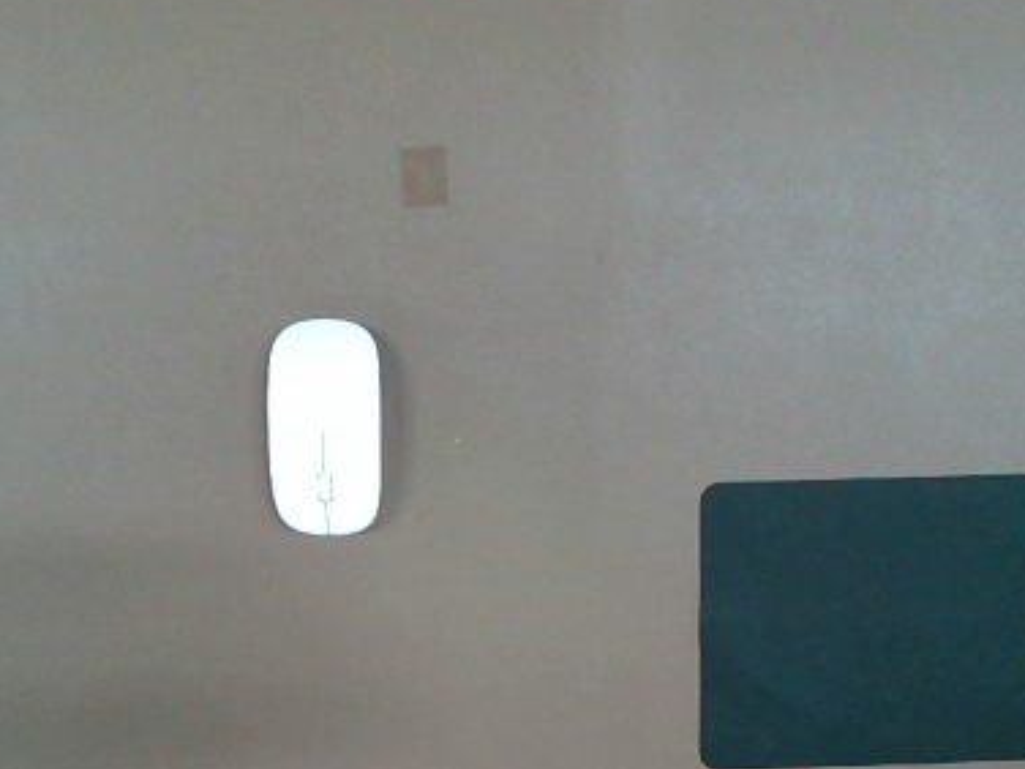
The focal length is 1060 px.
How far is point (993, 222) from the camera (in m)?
0.549
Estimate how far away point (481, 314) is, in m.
0.554
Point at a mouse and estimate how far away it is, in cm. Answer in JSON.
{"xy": [323, 377], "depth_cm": 55.0}
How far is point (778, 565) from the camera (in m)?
0.575
